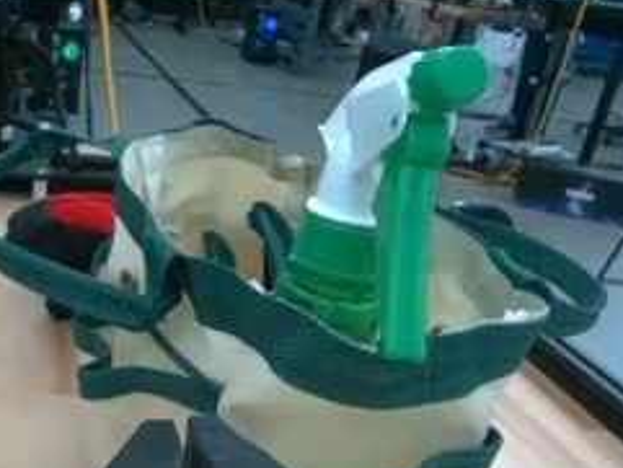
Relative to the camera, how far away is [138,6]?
20.111 ft

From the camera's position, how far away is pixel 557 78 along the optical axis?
4816mm

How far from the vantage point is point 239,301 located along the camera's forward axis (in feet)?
0.75

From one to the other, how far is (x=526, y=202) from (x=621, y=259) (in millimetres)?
704

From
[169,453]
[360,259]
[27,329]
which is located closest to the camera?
[169,453]

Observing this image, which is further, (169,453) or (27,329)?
(27,329)

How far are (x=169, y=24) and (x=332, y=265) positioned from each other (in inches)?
245.33

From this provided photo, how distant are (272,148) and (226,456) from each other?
1.029 feet

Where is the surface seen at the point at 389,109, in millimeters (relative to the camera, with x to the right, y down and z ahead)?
(18, -31, 226)

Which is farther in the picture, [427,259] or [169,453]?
[427,259]

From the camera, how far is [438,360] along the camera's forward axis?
230 mm

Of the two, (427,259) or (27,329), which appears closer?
(427,259)

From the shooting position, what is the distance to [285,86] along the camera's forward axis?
234.26 inches

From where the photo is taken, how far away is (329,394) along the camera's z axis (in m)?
0.23

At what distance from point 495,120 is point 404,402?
525.5 centimetres

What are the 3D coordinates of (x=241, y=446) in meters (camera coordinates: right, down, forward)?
(-0.008, 0.024, 0.094)

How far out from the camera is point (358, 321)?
0.802 feet

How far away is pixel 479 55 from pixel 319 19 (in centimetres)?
632.5

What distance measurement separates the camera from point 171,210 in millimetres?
388

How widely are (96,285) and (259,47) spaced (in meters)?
6.13

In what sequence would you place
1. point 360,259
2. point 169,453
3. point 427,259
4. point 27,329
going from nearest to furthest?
point 169,453 → point 427,259 → point 360,259 → point 27,329

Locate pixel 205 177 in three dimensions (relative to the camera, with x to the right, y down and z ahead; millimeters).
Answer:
(-50, -26, 394)

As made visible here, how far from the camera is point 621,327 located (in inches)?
127.19
